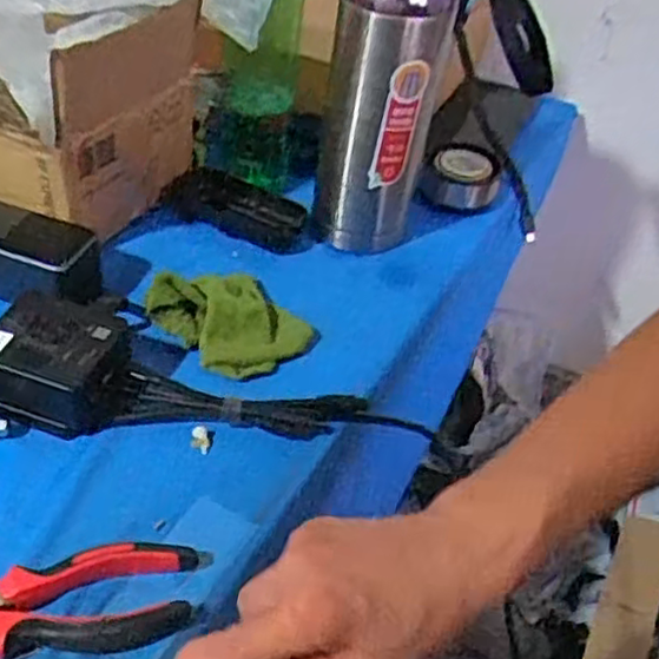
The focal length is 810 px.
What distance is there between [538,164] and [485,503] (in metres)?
0.659

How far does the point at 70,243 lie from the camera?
0.573 meters

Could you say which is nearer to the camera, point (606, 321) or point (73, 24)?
point (73, 24)

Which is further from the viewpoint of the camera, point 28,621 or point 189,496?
point 189,496

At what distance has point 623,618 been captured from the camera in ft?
3.096

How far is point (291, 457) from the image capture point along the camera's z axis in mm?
503

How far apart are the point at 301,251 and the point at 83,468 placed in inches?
10.54

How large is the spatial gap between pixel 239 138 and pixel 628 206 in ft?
1.633

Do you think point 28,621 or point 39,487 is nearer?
point 28,621

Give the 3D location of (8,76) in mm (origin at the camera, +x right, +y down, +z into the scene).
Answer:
(-243, -190, 618)

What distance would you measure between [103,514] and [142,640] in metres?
0.084

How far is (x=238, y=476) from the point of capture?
1.602 ft

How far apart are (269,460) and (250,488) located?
1.00 inches

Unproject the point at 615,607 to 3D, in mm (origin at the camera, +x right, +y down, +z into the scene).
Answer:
(331, 325, 948)

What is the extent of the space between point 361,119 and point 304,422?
0.713ft

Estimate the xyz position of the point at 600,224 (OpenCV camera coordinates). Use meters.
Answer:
(0.307, -0.115, 0.997)

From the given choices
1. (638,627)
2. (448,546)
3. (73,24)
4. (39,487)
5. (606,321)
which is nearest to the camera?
(448,546)

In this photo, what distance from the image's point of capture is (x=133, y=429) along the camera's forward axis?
49.9cm

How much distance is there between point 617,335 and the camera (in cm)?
106.8

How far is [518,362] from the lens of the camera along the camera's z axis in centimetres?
104.1

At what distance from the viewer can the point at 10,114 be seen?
1.717 ft

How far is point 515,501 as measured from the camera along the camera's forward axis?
376 millimetres

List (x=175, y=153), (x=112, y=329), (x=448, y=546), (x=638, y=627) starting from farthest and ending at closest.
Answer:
(x=638, y=627), (x=175, y=153), (x=112, y=329), (x=448, y=546)
